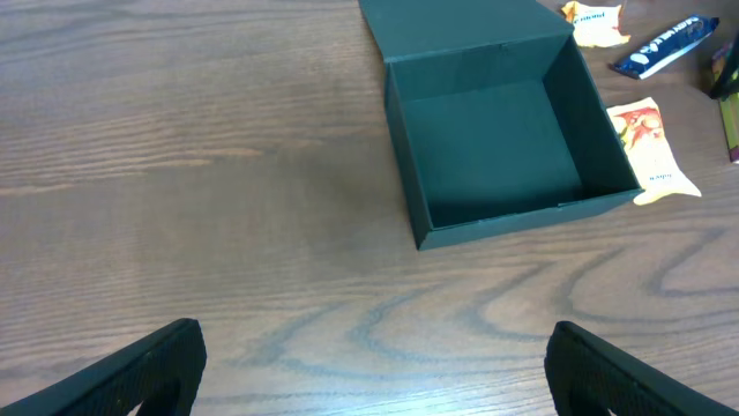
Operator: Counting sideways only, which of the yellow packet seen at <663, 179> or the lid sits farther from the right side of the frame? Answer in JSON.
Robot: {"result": "the lid"}
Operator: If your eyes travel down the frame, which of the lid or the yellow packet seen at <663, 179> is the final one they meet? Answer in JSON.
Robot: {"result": "the yellow packet"}
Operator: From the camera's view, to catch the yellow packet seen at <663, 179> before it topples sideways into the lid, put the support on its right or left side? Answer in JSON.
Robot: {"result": "left"}
